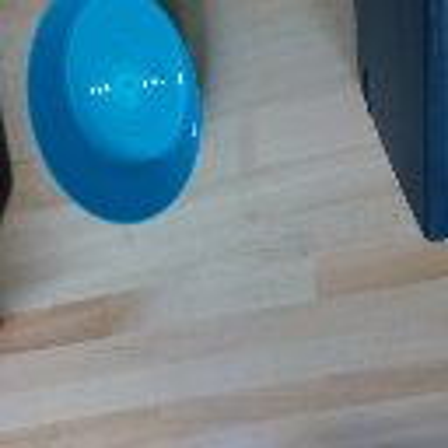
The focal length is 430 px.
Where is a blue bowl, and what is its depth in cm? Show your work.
Position in the image: (113, 106)
Endpoints: (29, 112), (201, 112)
Size in pixels = 201 - 29 = 172 px
Real size ≈ 12.4 cm
Depth = focal length × real size / size in pixels = 430 × 12.4 / 172 = 31.0 cm
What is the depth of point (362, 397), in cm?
43.9
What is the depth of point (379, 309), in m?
0.404
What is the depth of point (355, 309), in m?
0.404
